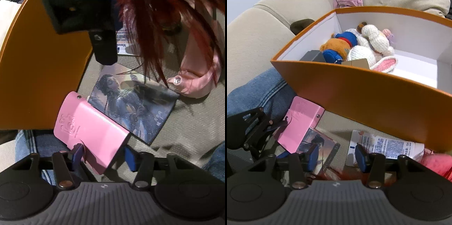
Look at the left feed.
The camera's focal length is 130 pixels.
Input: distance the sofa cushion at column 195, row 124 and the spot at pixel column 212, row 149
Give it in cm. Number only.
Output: 3.4
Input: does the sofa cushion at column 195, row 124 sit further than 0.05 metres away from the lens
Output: yes
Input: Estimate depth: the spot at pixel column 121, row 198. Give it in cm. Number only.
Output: 4.8
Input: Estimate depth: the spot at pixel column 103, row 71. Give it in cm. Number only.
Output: 16.7
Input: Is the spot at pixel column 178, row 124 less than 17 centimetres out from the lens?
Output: yes
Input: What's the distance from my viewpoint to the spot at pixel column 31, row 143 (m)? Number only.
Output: 0.171
